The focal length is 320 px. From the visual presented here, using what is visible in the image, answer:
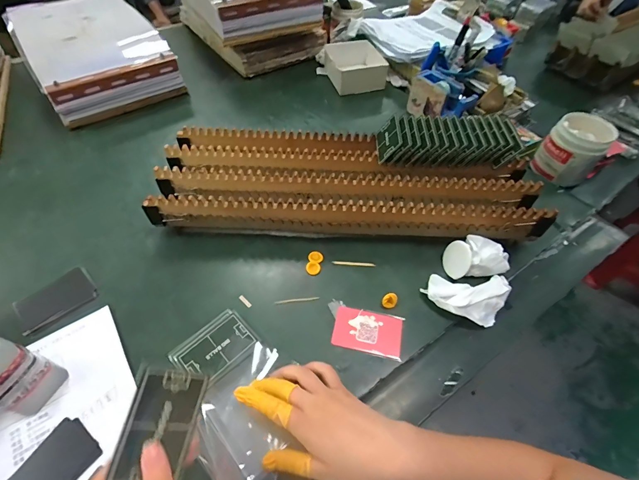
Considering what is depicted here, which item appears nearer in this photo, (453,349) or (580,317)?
(453,349)

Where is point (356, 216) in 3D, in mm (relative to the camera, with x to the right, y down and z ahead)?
(53, -34, 464)

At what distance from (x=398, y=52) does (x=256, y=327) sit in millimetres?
694

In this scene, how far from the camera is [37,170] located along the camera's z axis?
0.59 meters

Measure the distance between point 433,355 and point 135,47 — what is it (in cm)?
84.0

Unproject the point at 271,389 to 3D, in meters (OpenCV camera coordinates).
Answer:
(-0.051, 0.159, 0.345)

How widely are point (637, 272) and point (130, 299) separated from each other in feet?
5.48

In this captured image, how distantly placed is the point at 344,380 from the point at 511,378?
3.443ft

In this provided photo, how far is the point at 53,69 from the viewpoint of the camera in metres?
0.64

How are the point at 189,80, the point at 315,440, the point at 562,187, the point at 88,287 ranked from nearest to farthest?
the point at 315,440 → the point at 88,287 → the point at 562,187 → the point at 189,80

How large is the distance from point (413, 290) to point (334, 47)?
74.0 cm

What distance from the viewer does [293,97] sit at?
76.3cm

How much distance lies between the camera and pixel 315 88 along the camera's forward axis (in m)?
0.78

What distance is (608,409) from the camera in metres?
1.09

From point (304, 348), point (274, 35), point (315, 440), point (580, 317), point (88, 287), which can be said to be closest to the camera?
point (315, 440)

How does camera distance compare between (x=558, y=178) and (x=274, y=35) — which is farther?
(x=274, y=35)

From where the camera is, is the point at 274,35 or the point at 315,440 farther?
the point at 274,35

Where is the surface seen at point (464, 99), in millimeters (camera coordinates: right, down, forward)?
(273, -264, 606)

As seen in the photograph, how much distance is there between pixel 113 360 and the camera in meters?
0.39

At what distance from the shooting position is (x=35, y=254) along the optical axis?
0.48 m

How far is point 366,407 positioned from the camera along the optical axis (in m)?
0.33

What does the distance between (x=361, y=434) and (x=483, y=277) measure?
28.3cm

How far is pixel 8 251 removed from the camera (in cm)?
48.5
